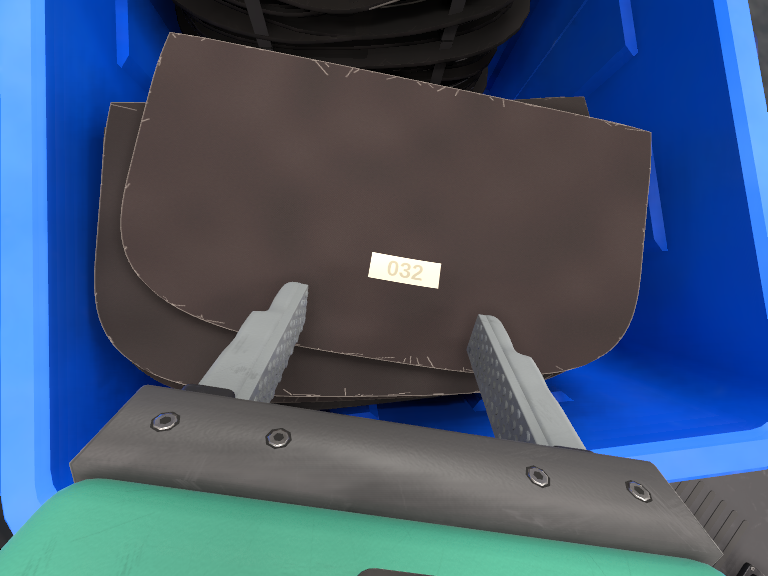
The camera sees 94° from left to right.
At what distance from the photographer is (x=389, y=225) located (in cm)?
19.6

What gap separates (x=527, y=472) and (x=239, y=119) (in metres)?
0.21

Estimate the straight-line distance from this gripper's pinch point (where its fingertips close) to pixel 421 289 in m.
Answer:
0.04

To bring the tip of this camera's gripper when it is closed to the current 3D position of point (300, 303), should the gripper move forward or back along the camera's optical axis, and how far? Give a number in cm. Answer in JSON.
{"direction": "back", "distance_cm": 1.9}

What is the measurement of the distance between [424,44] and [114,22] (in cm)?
22.0

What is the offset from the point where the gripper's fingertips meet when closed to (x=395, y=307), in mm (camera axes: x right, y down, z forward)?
(3, -3, 28)

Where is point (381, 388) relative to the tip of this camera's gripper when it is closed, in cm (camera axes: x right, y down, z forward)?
(-0.4, 4.0, 2.9)

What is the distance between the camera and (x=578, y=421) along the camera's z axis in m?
0.20

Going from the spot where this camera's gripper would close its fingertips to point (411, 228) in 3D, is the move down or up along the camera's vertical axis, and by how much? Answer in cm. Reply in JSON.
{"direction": "up", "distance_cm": 4.6}

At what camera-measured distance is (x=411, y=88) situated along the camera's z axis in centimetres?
20.5

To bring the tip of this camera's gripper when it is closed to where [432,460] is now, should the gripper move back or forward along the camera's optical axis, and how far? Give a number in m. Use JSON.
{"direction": "back", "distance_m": 0.095}

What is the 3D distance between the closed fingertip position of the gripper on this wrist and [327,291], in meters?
0.04

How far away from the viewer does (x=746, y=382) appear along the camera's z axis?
20.3cm

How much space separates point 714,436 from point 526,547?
19.5 centimetres

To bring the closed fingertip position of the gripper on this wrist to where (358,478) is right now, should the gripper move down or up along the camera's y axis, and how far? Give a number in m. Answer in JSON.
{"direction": "down", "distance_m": 0.019}

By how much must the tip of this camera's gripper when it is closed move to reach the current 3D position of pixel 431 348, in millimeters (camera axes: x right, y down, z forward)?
(22, 19, 28)

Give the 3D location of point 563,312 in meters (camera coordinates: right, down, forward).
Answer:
(0.100, 0.014, 0.200)

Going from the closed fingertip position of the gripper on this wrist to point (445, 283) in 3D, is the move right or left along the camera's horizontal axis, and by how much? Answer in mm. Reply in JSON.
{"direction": "right", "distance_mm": 31}

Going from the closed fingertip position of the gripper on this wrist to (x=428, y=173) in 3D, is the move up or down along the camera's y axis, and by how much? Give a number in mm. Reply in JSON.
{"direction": "up", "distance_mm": 77}

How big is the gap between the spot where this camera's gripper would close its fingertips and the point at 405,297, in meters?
0.03
